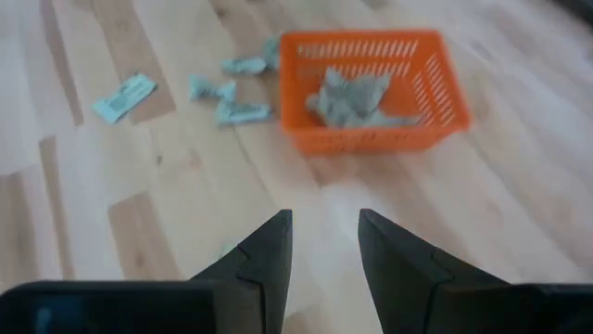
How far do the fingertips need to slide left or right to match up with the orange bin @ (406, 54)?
My estimate is 9.8 cm right.
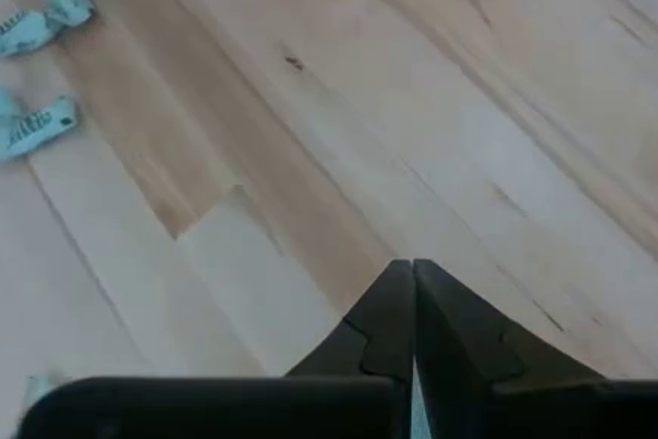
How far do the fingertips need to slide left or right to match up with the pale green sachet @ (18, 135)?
My estimate is 20.0 cm left.
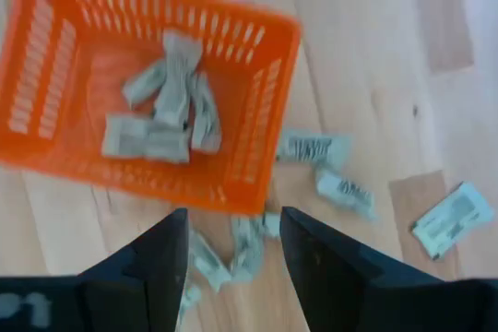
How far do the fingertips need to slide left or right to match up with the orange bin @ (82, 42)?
My estimate is 10.0 cm left.
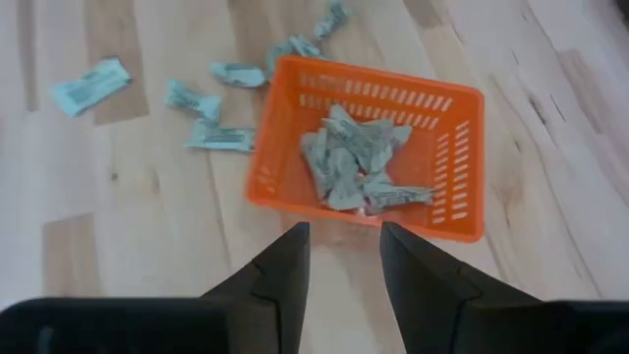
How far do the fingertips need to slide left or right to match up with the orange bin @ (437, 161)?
My estimate is 9.0 cm right.
